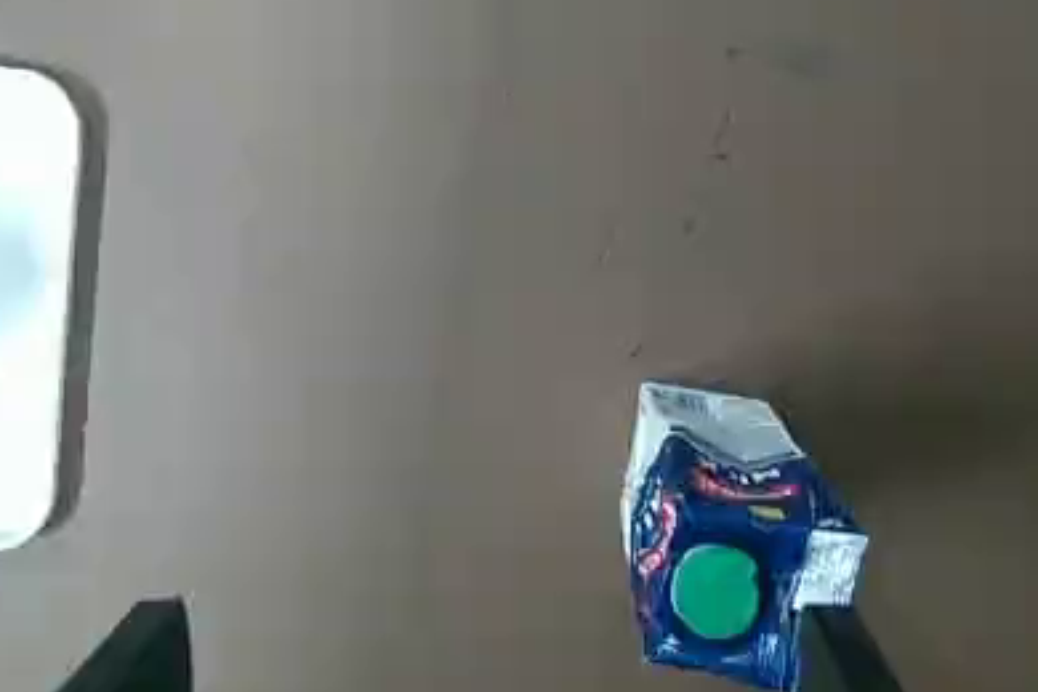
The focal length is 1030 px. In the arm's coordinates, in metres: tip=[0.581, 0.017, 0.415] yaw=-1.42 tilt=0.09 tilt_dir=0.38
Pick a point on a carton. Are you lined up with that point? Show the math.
Carton: at (733, 546)
Where the gripper would land: (564, 335)
Gap right in the picture ≈ 0.066 m
Gap up in the picture ≈ -0.060 m
Picture right, in the arm's axes = (cos(yaw), sin(yaw)) = (cos(-1.42), sin(-1.42)) = (0.150, -0.989)
Picture up, in the arm's axes = (-sin(yaw), cos(yaw)) = (0.989, 0.150)
Move = gap right · picture right + gap up · picture up = 0.066 · (0.150, -0.989) + (-0.060) · (0.989, 0.150) = (-0.049, -0.074) m
New position = tip + move = (0.581, 0.017) + (-0.049, -0.074) = (0.532, -0.057) m
Length of the move = √((-0.049)² + (-0.074)²) = 0.089 m
Lined up (within 0.02 m)? 0.089 ≥ 0.02, so no
